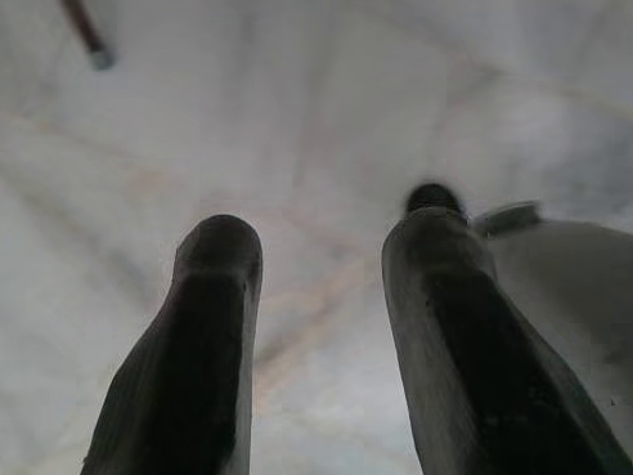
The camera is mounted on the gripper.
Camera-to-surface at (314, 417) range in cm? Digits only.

65.6

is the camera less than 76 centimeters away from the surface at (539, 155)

Yep.

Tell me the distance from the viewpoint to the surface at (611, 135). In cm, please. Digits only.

58.0

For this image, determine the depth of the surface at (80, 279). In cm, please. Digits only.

65.6

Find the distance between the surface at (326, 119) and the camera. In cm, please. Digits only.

60.1

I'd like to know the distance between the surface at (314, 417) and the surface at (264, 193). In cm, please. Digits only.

28.2

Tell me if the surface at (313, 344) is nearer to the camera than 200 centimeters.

Yep.

